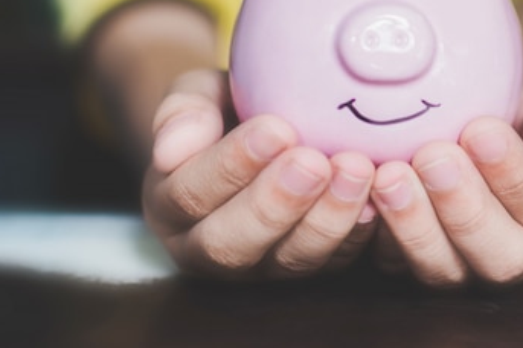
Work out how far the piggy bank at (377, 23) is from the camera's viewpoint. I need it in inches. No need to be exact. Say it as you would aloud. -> Twenty-three inches
